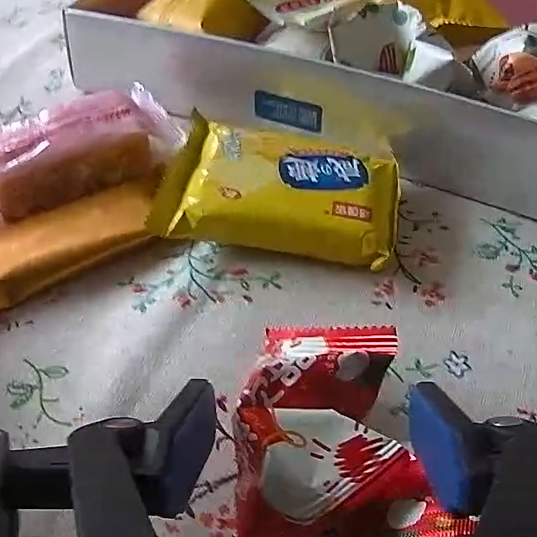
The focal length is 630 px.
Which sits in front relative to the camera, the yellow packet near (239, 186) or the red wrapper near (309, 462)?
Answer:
the red wrapper
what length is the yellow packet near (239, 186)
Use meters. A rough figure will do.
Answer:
about 0.09 meters
